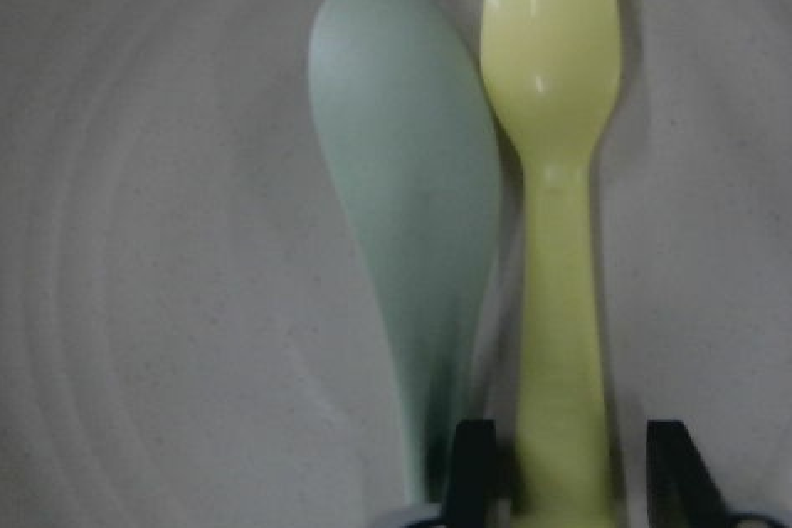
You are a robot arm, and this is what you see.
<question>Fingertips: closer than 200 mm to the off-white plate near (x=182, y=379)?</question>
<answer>yep</answer>
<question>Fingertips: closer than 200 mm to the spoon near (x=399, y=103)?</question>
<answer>yep</answer>
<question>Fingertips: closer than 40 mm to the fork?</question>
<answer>nope</answer>
